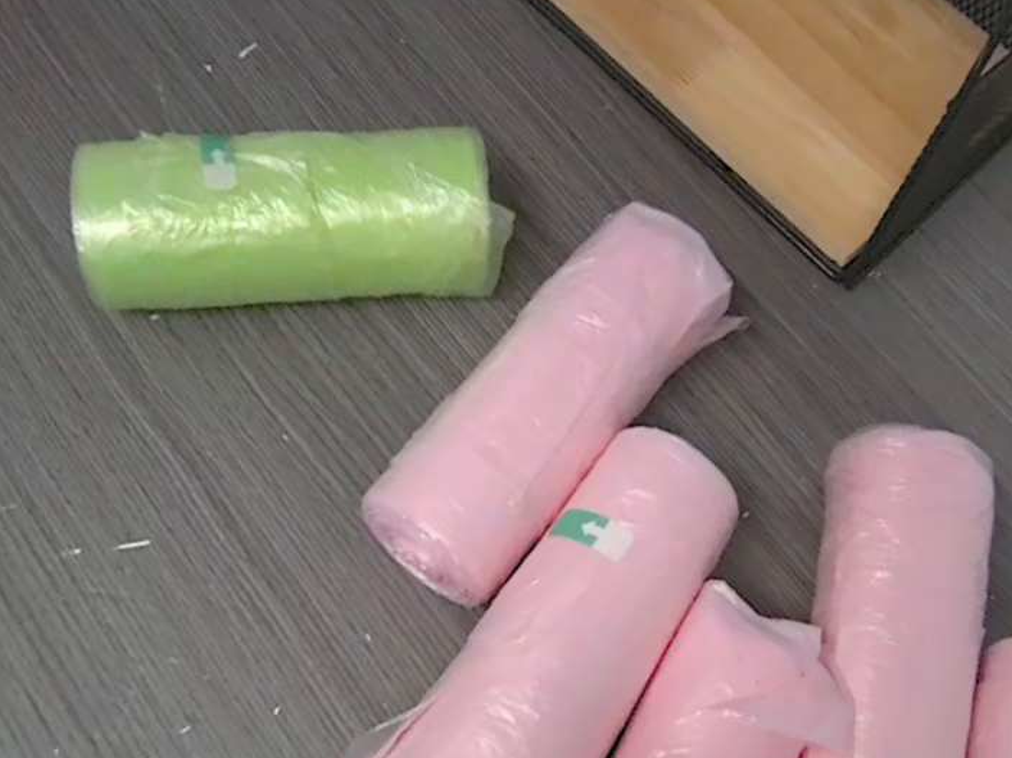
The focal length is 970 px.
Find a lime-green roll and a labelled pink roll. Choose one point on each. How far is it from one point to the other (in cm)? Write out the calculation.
Lime-green roll: at (211, 221), depth ≈ 31.2 cm
Labelled pink roll: at (625, 312), depth ≈ 31.7 cm
Difference in the image plane ≈ 13.5 cm
Depth difference = 31.7 - 31.2 = 0.5 cm
Straight-line distance = √(difference in the image plane² + depth difference²) = √(13.5² + 0.5²) = 13.5 cm
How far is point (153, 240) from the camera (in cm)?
31.0
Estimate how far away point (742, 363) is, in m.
0.374
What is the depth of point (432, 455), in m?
0.293
